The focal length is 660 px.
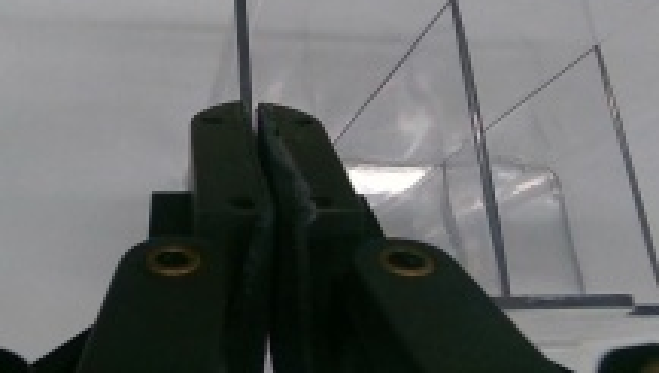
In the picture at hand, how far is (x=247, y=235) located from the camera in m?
0.083

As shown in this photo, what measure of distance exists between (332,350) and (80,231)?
0.130 metres

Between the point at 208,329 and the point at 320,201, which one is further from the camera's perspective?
the point at 320,201

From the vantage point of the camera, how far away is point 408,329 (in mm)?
68

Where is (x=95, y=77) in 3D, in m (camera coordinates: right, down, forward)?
(-0.077, -0.036, 0.206)

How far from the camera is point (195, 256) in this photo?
7.5cm

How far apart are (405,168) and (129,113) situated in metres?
0.091

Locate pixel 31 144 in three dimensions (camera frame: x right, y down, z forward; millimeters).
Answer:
(-93, -13, 193)

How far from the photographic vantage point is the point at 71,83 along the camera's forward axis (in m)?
0.203

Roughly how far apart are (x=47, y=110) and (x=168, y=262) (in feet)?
0.479

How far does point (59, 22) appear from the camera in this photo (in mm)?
208

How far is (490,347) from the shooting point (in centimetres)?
6.7

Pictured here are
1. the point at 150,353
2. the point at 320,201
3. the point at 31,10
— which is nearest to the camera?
the point at 150,353

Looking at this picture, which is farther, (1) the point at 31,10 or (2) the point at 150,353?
(1) the point at 31,10

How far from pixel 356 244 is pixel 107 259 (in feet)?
0.417

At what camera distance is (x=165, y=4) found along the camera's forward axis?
22.1cm

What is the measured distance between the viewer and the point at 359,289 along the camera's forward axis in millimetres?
75
